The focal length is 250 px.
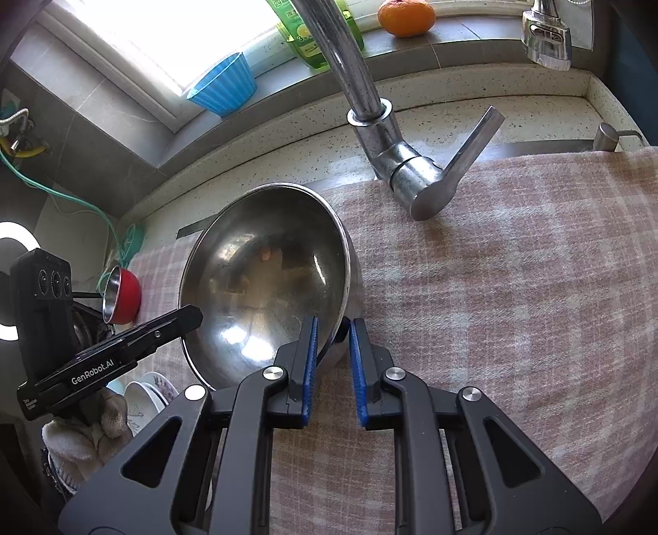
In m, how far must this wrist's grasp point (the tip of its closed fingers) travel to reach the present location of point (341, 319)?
0.014

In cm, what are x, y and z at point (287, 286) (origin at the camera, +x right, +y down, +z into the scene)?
(-3.0, 1.8, 17.7)

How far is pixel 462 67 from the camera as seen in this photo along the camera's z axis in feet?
0.708

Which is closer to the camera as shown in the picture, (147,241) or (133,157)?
(133,157)

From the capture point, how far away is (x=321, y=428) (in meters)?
0.174

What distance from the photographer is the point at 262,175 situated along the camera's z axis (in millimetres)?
366

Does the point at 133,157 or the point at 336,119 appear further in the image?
the point at 133,157

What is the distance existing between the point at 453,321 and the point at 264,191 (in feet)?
0.547

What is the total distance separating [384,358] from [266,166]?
35.7 centimetres

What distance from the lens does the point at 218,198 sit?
402 mm

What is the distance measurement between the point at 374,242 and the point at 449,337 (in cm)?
9.9

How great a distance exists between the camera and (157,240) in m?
0.472

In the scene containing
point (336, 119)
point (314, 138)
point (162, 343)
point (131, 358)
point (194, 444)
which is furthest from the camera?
point (314, 138)

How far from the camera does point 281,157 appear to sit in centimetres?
36.3

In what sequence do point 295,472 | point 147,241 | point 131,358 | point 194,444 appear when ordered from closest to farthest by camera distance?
point 194,444
point 131,358
point 295,472
point 147,241

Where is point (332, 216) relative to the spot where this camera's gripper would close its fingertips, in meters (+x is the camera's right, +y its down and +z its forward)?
(0.000, -0.061, 0.013)

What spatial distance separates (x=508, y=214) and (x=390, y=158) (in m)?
0.108

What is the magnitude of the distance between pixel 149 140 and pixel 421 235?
54.8 centimetres

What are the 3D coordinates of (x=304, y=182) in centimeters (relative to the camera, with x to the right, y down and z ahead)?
(-3.4, -10.1, 32.0)

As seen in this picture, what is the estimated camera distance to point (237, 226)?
195mm

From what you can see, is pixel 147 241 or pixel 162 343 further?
pixel 147 241

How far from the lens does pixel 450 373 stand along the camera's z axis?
15.0 centimetres

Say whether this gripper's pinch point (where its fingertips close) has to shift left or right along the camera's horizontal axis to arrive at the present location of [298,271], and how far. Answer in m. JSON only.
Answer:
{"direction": "left", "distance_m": 0.023}

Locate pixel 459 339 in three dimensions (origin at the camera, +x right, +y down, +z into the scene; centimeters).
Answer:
(9.1, 5.6, 15.6)

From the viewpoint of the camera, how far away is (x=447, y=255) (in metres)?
0.180

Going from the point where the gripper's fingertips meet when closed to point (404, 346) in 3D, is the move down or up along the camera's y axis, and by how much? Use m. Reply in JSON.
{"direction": "down", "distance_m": 0.026}

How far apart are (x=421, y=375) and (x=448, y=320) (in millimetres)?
44
